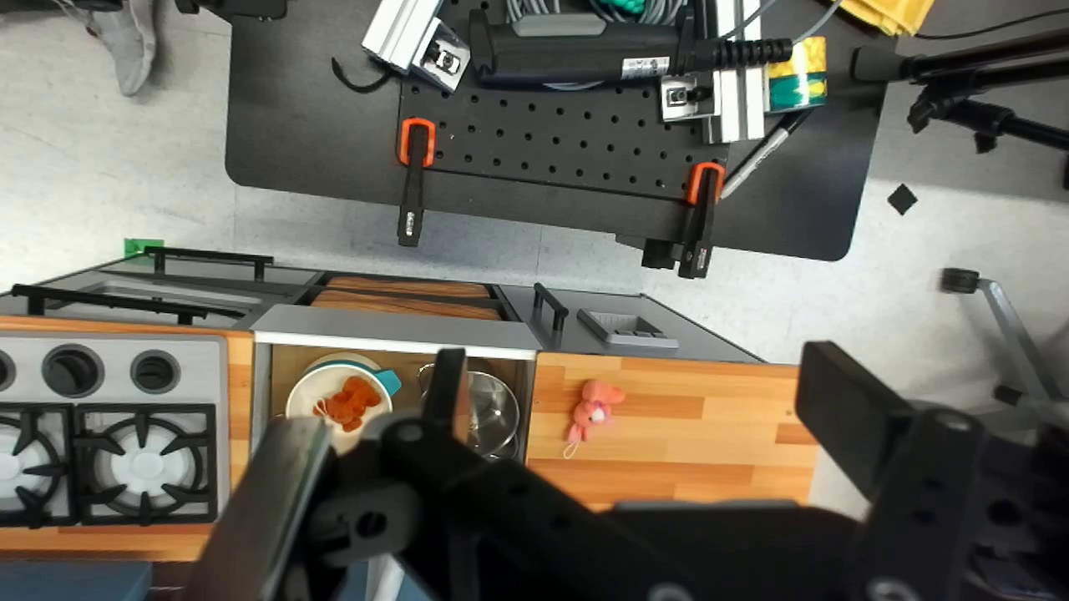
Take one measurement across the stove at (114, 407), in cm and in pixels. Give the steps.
Physical span ≈ 21.4 cm
Opposite edges: (114, 335), (114, 523)
Apparent span = 523 − 335 = 188 px
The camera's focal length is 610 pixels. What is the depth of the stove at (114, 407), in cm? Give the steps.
Distance = focal length × physical span ÷ apparent span = 610 × 21.4 ÷ 188 = 69.4 cm
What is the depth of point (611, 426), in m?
0.775
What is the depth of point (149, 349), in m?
0.669
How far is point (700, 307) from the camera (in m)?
1.387
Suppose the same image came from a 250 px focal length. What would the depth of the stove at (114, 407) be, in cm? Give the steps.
Distance = focal length × physical span ÷ apparent span = 250 × 21.4 ÷ 188 = 28.5 cm
